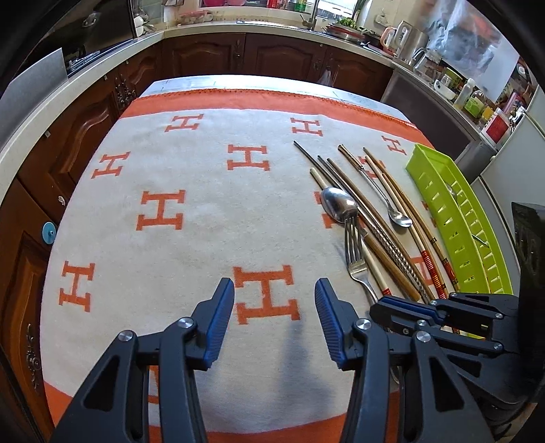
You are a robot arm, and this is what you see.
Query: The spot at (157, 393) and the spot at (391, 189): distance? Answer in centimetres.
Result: around 32.0 centimetres
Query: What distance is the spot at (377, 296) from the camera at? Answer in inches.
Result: around 6.4 inches
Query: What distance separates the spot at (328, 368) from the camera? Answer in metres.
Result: around 0.127 metres
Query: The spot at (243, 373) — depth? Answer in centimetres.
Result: around 11.8 centimetres
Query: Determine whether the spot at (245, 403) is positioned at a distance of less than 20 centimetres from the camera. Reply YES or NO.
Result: YES
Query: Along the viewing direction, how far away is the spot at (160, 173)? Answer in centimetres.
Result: around 19.2 centimetres
